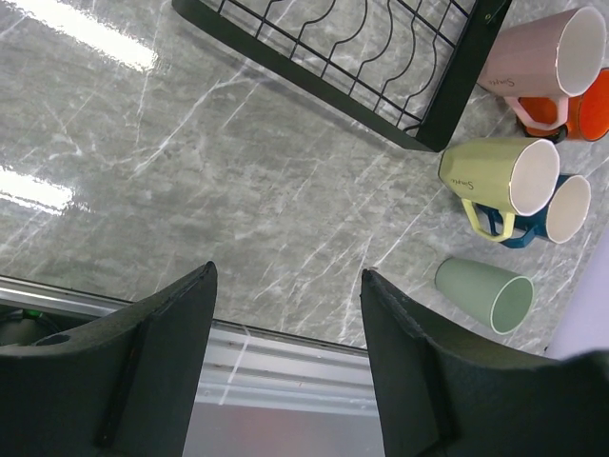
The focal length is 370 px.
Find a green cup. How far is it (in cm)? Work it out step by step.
Location: (496, 295)
Edges: (468, 314), (497, 268)
Apparent size = √((497 - 468)² + (314 - 268)²) = 54 px
Physical size ≈ 6.8 cm
Depth = focal length · physical size / apparent size = 370 · 6.8 / 54 = 46.6 cm
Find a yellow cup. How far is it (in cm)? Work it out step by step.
Location: (508, 175)
Edges: (482, 139), (531, 214)
Apparent size = √((531 - 482)² + (214 - 139)²) = 90 px
Physical size ≈ 10.0 cm
Depth = focal length · physical size / apparent size = 370 · 10.0 / 90 = 41.1 cm
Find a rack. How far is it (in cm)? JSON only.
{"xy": [398, 64], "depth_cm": 41.4}
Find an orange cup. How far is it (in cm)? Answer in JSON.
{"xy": [586, 124], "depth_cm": 45.8}
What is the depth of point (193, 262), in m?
0.374
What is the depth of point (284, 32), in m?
0.337
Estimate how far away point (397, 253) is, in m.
0.490
